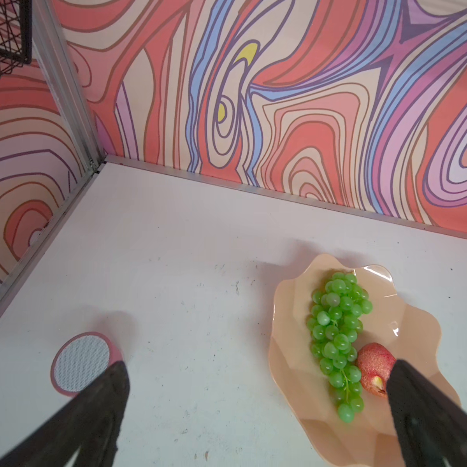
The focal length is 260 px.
To remove the small red apple at (374, 362) from the shot by discarding one half, left or right, which half goes?
right
Pushing the small red apple at (374, 362) leftward: does that bring it nearer the image centre?
yes
